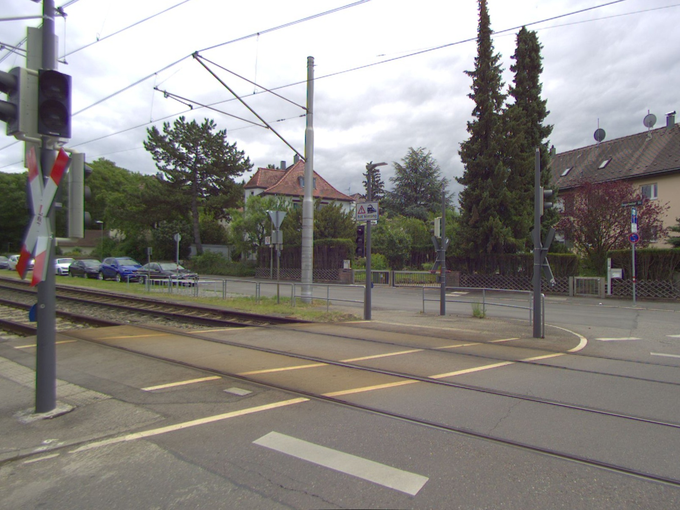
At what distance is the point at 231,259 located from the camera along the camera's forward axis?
39630 millimetres

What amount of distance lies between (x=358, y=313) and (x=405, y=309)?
2598 millimetres

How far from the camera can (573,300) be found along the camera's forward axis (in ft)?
57.3

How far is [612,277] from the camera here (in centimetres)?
1947

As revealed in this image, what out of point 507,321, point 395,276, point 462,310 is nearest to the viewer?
point 507,321

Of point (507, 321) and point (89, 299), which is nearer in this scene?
point (507, 321)

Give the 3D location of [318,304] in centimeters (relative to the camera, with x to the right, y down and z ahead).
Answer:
(-77, 176, 1566)

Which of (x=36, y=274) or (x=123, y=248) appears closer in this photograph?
(x=36, y=274)

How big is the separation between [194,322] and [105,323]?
5.65ft

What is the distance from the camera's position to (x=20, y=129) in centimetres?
432

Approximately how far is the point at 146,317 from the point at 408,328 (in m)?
6.33

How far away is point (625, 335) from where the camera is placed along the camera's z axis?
8.77 meters

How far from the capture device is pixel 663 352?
704 centimetres

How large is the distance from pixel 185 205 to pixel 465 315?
131 feet

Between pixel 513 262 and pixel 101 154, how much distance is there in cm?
7373

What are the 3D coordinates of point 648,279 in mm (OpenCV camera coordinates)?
(13863, 1050, 18062)

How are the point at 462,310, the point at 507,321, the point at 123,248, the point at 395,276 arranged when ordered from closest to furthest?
the point at 507,321, the point at 462,310, the point at 395,276, the point at 123,248

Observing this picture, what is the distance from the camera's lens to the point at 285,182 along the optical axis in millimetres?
40928

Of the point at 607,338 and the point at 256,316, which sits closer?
the point at 607,338

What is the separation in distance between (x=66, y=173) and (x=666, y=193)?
110ft

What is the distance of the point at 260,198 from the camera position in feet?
117

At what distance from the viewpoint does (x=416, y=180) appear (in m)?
50.7

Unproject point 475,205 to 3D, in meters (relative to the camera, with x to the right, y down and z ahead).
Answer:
(7.24, -2.56, 21.94)
